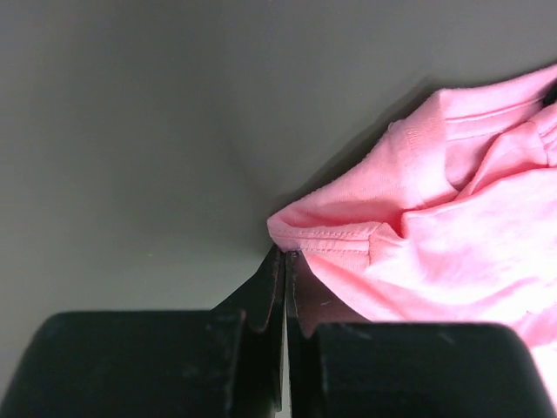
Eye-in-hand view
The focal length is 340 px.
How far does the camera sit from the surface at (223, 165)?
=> 12.3 centimeters.
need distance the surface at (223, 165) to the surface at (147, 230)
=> 3.8 centimeters.
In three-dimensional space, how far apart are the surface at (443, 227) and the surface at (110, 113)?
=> 13.8 centimeters.
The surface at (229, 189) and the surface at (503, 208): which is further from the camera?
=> The surface at (503, 208).
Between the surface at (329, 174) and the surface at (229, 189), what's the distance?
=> 4.1 centimeters.
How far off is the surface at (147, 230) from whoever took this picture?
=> 12.7 centimeters.
